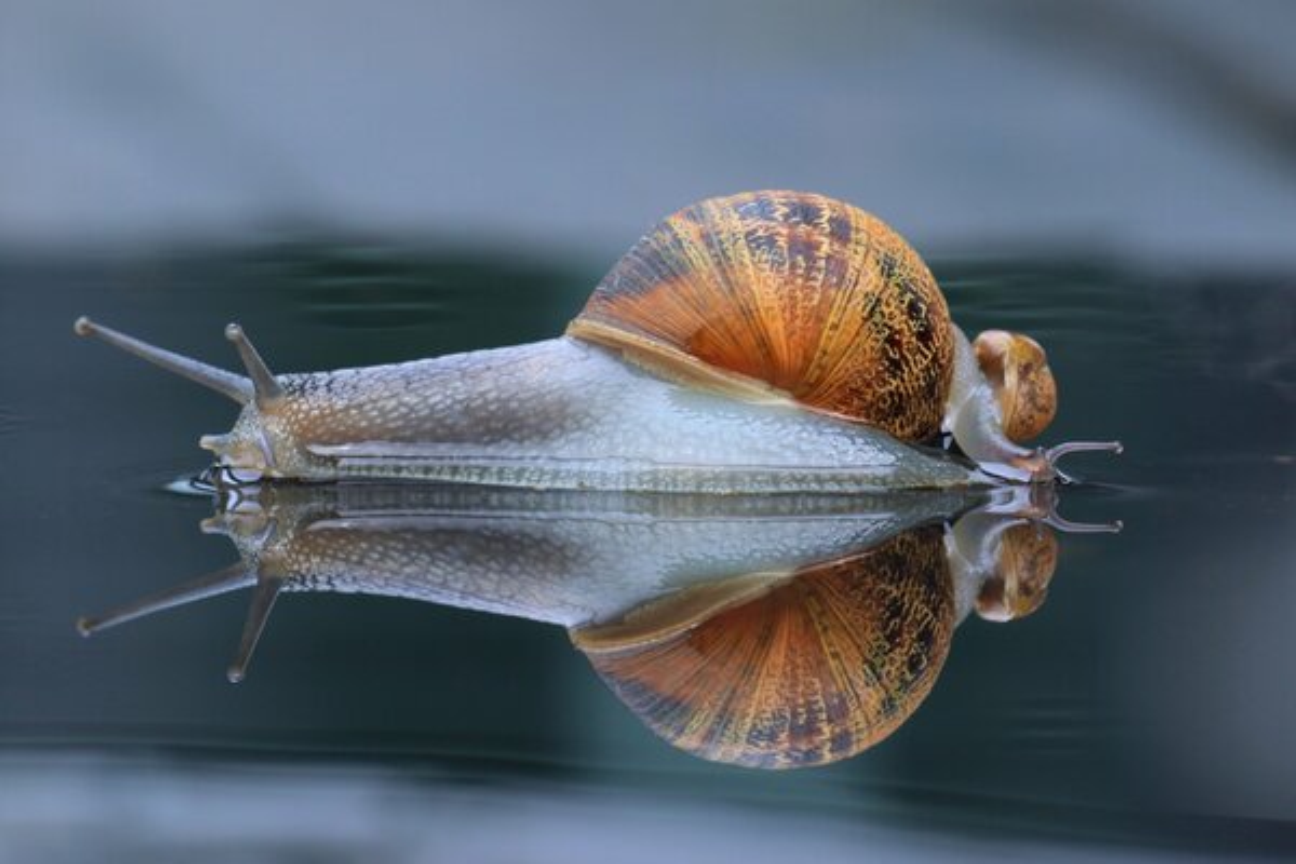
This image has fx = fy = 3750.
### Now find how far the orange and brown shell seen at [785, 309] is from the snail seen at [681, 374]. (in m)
0.011 metres

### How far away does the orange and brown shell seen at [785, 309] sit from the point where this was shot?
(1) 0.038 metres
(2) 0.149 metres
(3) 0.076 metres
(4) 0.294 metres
4

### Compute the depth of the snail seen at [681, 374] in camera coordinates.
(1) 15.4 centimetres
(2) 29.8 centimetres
2

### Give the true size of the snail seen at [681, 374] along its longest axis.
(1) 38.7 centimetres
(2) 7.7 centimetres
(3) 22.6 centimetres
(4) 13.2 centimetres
2

